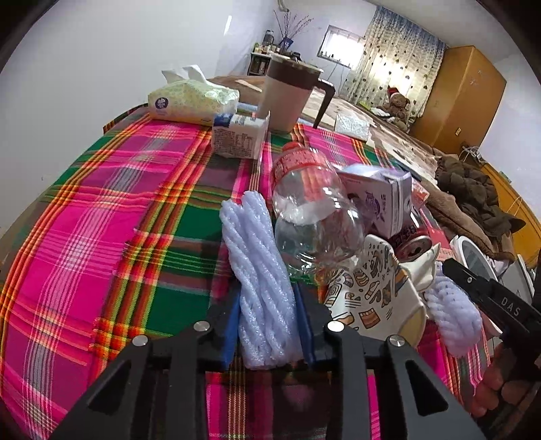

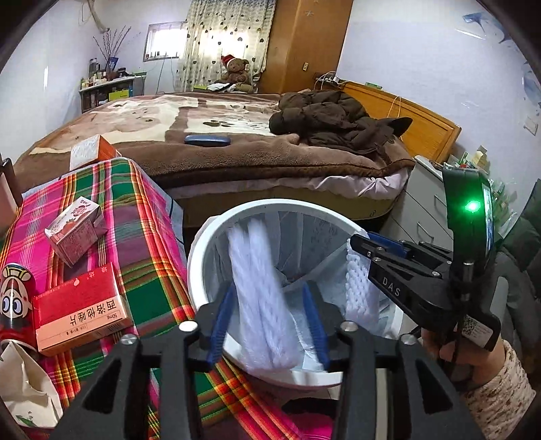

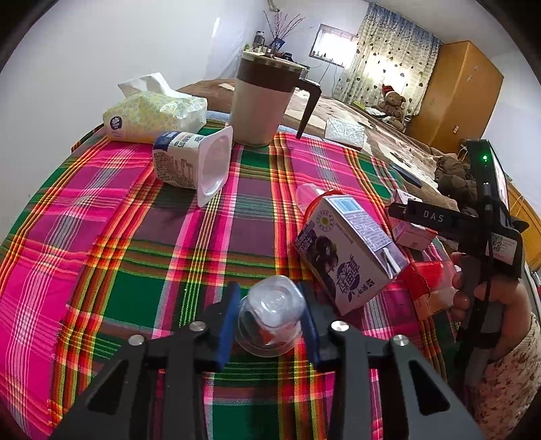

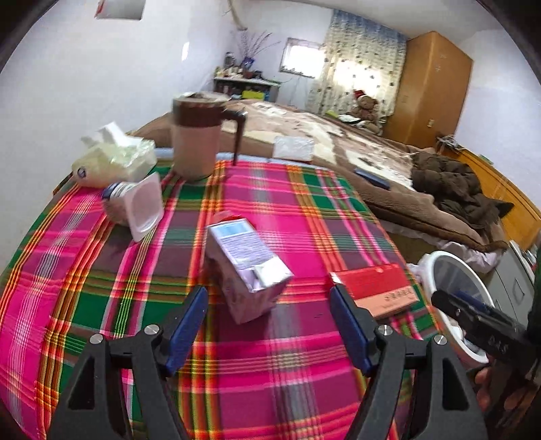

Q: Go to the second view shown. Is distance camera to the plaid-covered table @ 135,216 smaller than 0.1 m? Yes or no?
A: No
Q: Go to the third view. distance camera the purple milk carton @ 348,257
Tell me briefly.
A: 0.123 m, roughly.
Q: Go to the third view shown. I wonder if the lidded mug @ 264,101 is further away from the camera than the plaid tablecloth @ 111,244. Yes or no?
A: Yes
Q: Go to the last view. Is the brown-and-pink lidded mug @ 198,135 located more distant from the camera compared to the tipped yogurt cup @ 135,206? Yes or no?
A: Yes
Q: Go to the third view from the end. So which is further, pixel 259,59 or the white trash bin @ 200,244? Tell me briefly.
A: Probably pixel 259,59.
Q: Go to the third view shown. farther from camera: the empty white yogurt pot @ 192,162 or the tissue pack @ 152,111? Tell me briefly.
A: Farther: the tissue pack
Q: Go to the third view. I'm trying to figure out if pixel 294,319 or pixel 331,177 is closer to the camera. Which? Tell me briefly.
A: Going with pixel 294,319.
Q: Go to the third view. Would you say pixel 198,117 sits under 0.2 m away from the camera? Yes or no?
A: No
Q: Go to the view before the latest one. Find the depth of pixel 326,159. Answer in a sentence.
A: I'd estimate 0.307 m.
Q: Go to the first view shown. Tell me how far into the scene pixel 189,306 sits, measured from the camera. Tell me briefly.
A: Somewhere near 0.114 m.
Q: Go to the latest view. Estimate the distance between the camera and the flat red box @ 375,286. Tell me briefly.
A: 0.193 m from the camera.
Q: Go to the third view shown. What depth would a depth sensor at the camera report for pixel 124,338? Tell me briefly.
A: Around 0.089 m.
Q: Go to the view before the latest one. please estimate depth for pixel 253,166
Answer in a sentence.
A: The depth is 0.240 m.
